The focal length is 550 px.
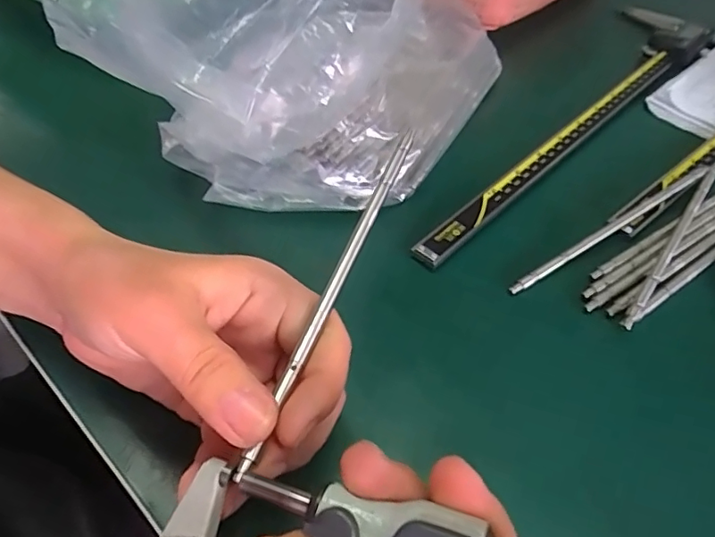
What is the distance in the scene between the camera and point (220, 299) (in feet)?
0.629

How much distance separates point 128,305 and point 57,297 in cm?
4.2

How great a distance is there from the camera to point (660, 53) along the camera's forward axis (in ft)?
1.396

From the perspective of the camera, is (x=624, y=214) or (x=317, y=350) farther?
(x=624, y=214)

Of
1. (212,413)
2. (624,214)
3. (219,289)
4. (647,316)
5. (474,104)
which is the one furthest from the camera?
(474,104)

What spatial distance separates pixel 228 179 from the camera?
0.964ft

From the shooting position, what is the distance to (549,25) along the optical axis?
469mm

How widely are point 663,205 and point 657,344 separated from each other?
9.4cm

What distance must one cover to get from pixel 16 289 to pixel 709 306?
320 mm

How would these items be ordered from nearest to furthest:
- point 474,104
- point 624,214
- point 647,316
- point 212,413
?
1. point 212,413
2. point 647,316
3. point 624,214
4. point 474,104

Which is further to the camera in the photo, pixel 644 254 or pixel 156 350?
pixel 644 254

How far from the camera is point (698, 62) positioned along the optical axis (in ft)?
1.403

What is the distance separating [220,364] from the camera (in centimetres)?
16.9

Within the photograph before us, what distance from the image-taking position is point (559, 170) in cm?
33.8

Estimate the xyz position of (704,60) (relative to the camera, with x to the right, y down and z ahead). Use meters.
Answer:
(0.276, -0.166, 0.429)

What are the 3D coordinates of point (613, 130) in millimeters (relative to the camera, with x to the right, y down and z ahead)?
(177, -95, 373)

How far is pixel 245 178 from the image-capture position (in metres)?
0.293

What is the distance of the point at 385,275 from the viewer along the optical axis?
0.939ft

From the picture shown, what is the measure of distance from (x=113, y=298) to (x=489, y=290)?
18.0cm

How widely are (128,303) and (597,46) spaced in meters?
0.470

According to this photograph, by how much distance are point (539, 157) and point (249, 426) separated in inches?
10.06

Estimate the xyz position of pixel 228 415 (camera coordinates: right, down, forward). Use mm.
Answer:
(-39, 44, 166)
